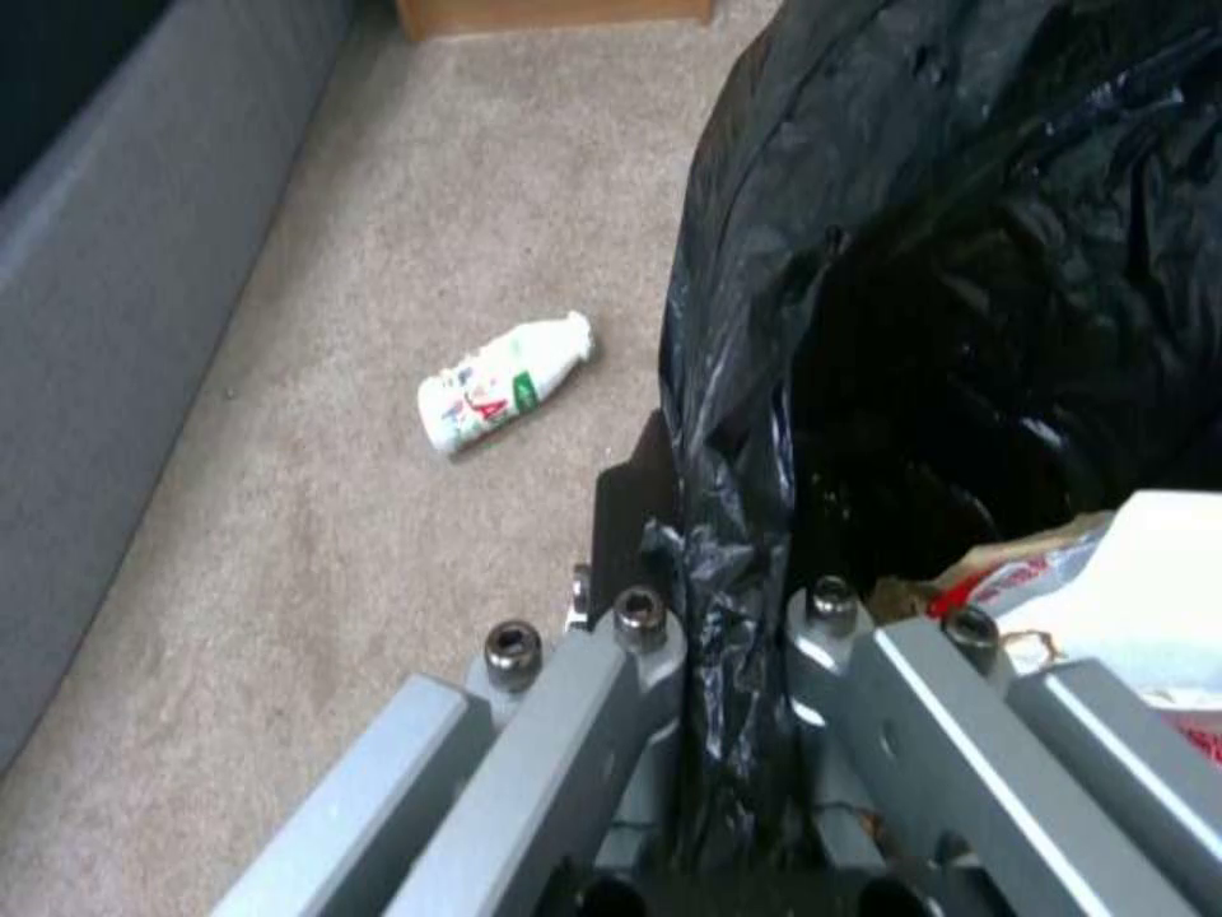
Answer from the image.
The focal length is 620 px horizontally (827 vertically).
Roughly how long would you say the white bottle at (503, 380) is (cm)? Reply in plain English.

Tip to tip, the white bottle at (503, 380) measures about 14.5cm.

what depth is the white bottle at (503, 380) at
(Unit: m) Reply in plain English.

Along the camera's viewing axis, the white bottle at (503, 380) is 0.494m out.

